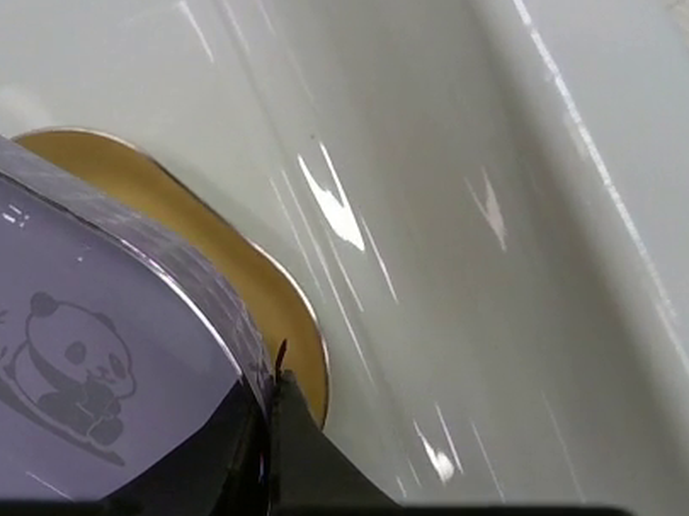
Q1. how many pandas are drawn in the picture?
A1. just one

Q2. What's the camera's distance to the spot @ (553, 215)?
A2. 23.4 cm.

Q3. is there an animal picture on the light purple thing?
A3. yes, there's an animal printed on it.

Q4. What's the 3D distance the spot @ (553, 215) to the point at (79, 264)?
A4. 15.7 cm or so.

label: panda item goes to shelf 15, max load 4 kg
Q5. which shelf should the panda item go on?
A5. shelf 15

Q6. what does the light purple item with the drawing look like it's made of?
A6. shiny, smooth plastic

